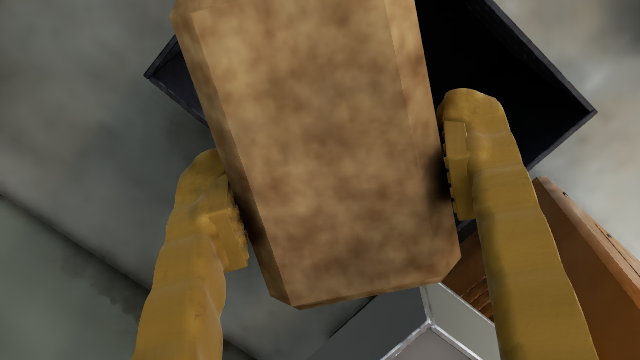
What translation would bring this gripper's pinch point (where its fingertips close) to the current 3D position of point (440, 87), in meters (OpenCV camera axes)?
(0.211, -0.161, 0.839)

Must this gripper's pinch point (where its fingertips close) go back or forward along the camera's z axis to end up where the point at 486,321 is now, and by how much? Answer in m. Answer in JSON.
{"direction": "forward", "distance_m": 0.143}

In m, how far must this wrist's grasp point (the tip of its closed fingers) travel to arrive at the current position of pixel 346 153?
0.036

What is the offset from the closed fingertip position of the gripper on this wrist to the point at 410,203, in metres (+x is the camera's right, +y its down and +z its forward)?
(0.017, 0.012, -0.031)

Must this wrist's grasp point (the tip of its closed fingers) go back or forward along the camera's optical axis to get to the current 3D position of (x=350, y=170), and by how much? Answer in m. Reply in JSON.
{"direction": "back", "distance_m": 0.034}

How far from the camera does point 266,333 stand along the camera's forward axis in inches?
50.06

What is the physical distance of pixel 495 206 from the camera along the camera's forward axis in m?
0.112

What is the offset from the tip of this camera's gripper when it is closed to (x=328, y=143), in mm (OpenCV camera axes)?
(-4, -3, -37)

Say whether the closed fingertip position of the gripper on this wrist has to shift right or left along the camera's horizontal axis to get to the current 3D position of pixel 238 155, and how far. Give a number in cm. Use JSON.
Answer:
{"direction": "left", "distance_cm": 2.6}

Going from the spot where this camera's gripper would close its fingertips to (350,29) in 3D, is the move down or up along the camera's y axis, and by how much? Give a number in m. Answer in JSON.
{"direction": "up", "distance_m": 0.027}

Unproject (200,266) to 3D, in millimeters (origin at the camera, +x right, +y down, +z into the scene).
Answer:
(-26, 19, 122)

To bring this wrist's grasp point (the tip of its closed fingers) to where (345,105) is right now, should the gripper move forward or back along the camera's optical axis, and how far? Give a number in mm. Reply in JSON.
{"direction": "back", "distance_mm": 41}

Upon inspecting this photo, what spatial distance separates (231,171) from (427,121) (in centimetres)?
5.1

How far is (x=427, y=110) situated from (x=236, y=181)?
52mm

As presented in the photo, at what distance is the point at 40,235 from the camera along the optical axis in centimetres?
112.8

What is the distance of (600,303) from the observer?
2.320ft

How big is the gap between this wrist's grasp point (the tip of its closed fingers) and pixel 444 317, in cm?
14.0

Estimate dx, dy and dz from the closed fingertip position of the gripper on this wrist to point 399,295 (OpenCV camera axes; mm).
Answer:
(36, 68, 124)

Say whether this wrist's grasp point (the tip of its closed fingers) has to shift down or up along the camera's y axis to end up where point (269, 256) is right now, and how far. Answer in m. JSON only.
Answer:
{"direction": "down", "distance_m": 0.027}

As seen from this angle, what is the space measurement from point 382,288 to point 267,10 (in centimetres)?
7.9
